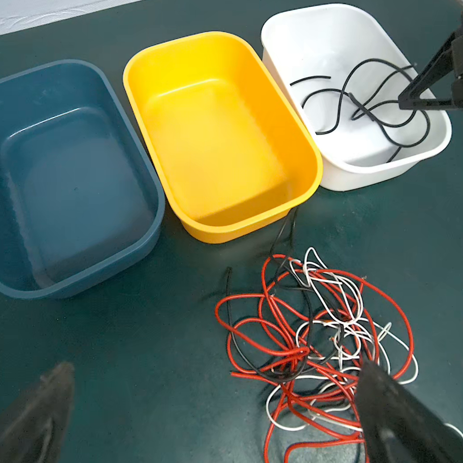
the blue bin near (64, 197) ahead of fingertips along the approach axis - 0.254 m
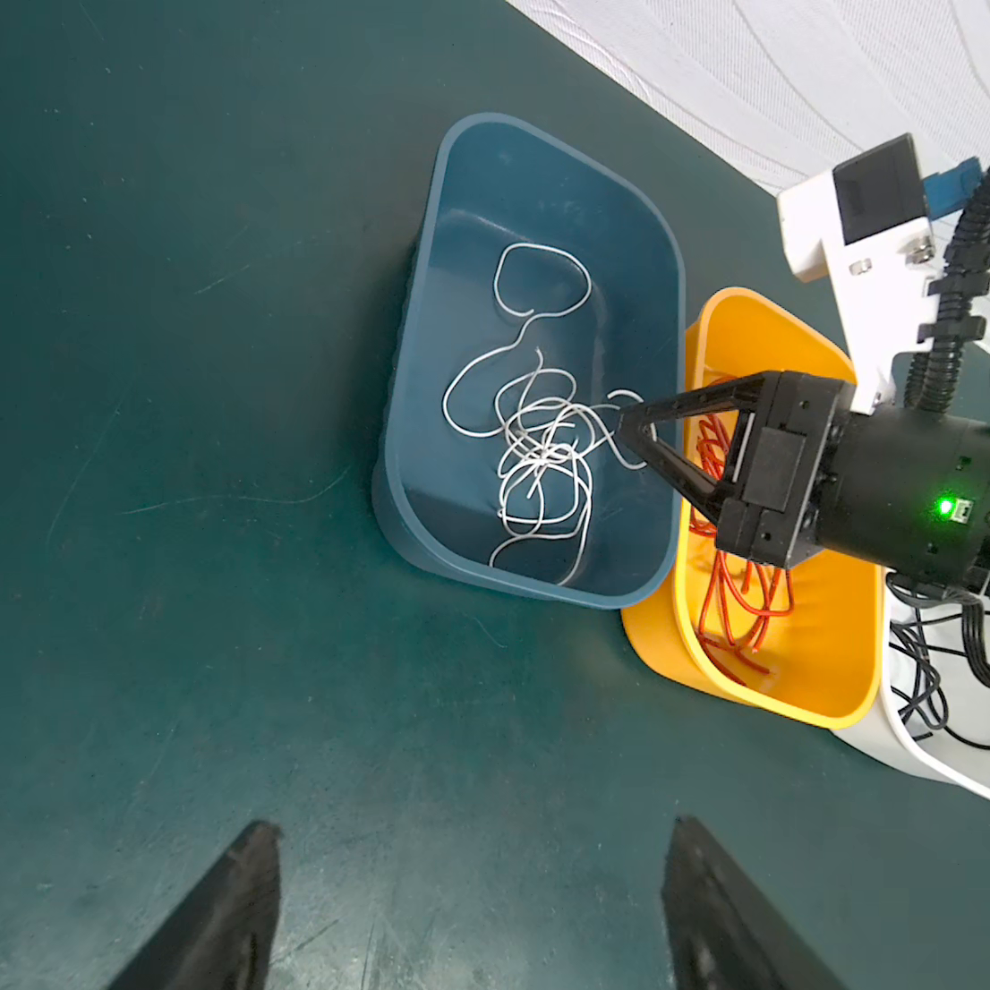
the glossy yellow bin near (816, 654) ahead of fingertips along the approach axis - 0.254 m
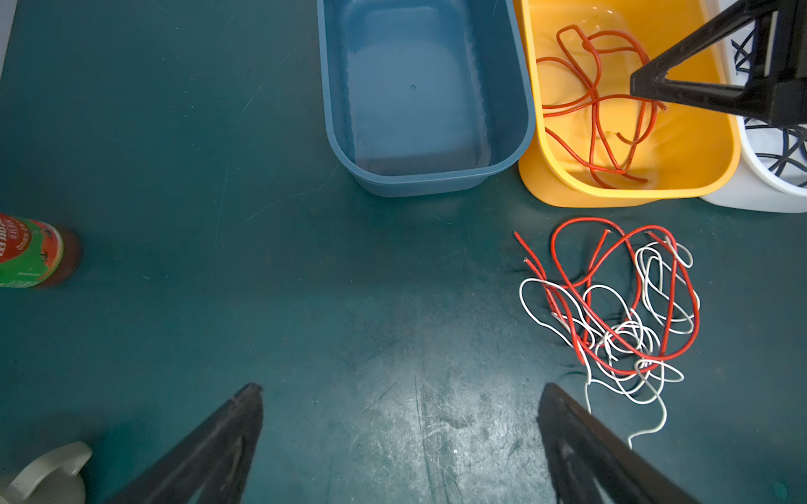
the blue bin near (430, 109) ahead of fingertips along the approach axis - 0.253 m
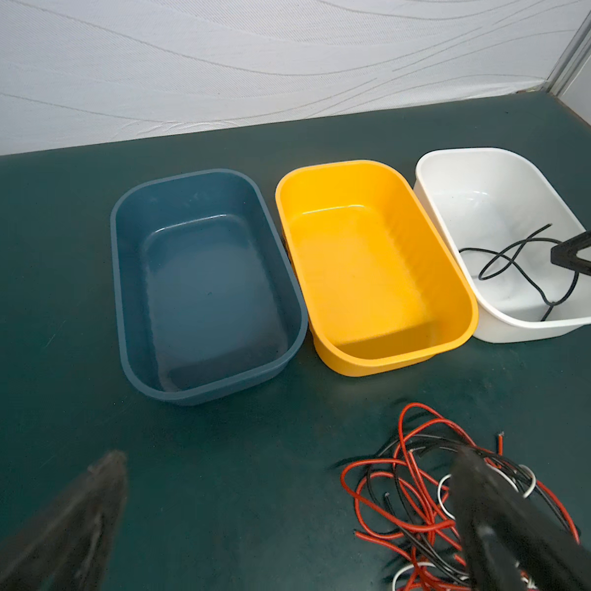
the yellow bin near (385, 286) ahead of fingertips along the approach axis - 0.291 m
